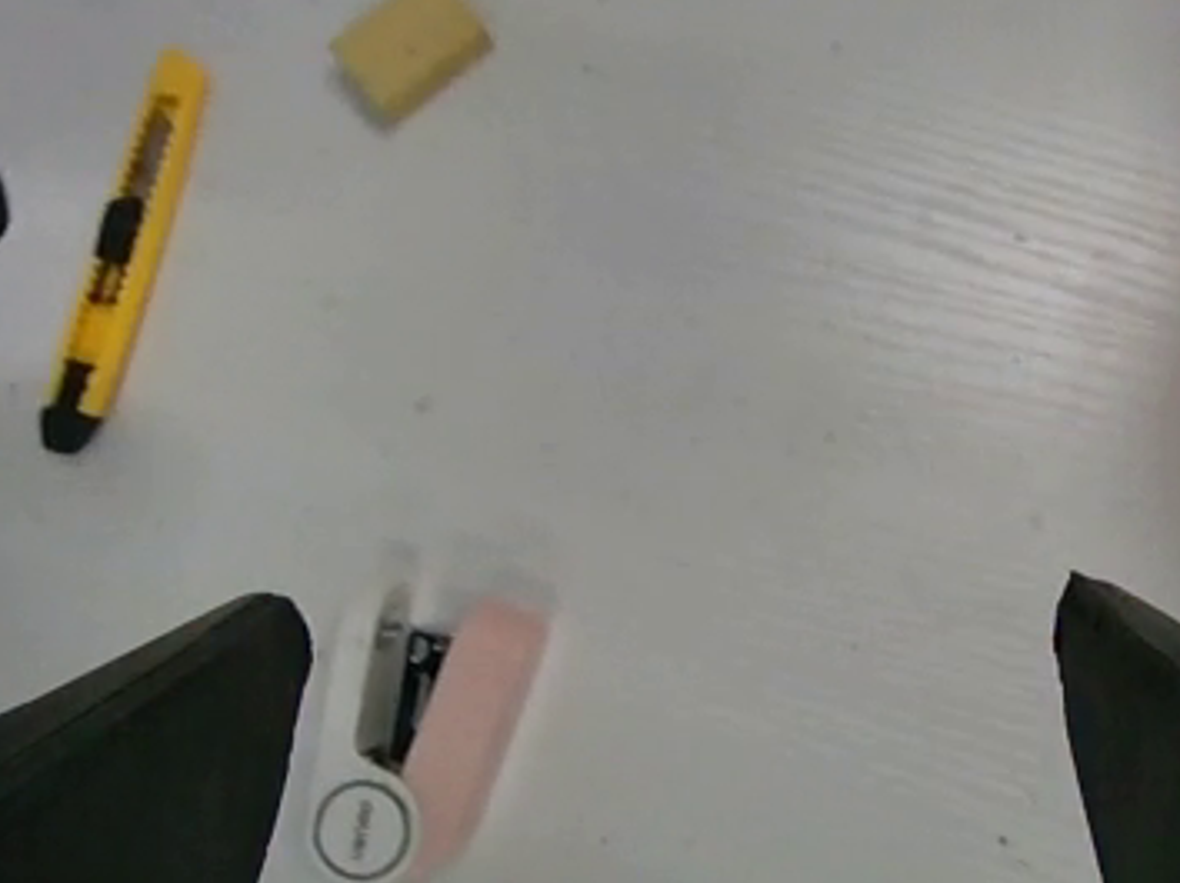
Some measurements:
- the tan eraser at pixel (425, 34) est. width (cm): 3.3
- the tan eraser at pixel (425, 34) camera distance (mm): 312
